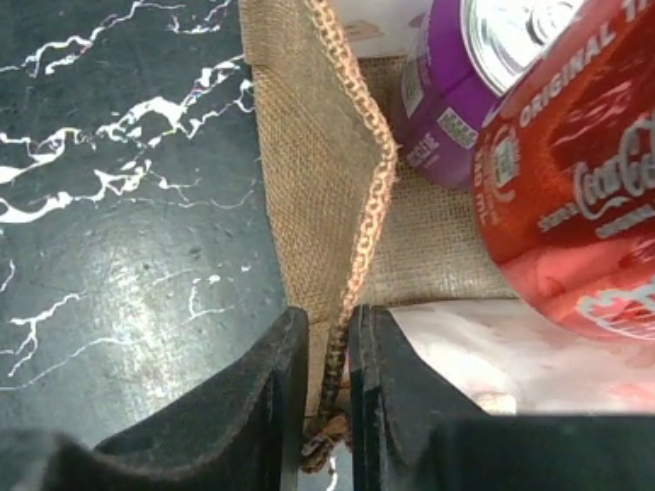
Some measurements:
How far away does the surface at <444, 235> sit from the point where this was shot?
10.9 in
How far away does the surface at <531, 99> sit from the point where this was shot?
5.6 in
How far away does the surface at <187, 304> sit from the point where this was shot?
11.0 in
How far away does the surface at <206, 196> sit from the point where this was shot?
11.1 in
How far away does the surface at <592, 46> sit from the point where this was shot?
4.4 in
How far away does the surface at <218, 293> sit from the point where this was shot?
11.1 in
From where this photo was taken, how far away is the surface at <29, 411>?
10.9 in
